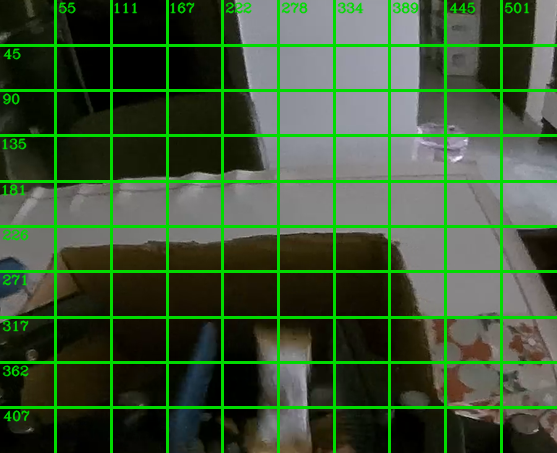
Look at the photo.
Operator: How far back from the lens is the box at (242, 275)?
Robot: 9.7 in
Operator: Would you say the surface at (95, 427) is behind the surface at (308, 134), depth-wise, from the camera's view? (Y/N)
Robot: N
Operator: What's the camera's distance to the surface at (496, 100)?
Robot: 100.9 in
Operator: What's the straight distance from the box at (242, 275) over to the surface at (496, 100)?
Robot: 121.4 in
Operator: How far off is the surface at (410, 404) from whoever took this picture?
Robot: 2.9 in
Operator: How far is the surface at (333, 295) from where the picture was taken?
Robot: 10.1 in
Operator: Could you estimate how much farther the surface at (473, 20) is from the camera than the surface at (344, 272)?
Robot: 93.6 in
